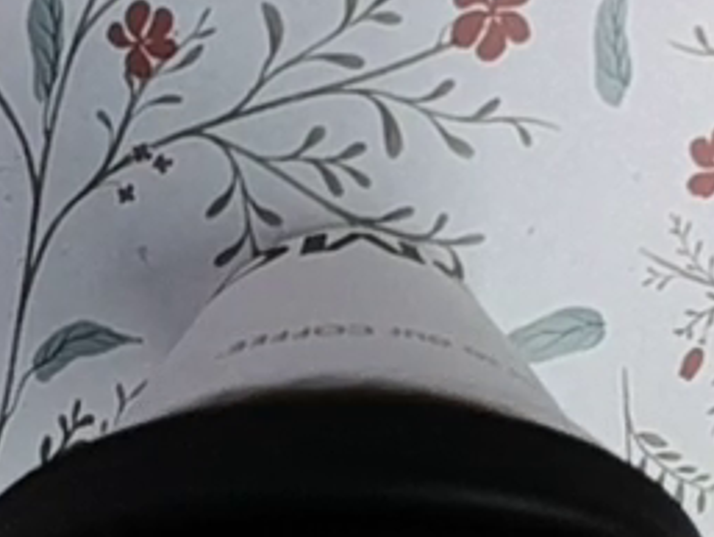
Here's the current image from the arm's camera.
Is the point at (187, 221) nearer the camera than the point at (673, 535), or is it the reverse? I'd say the point at (673, 535).
Calculate the distance from the point at (123, 79) to the point at (187, 221). Looks like 3.4 cm.
Quick one: depth of the point at (537, 340)? I'd say 21.6 cm.
Given 4.1 cm, is the point at (179, 521) nearer the camera than that? (Y/N) N
Verify: the point at (162, 301) has smaller depth from the camera than the point at (215, 429). (Y/N) N
Camera distance of the point at (123, 79)? 19.5 cm or so.
Give an estimate of the distance between the point at (179, 521) and the point at (215, 429). About 0.8 cm.
I want to know how far the point at (673, 535) is from the point at (537, 340). Looks like 13.8 cm.
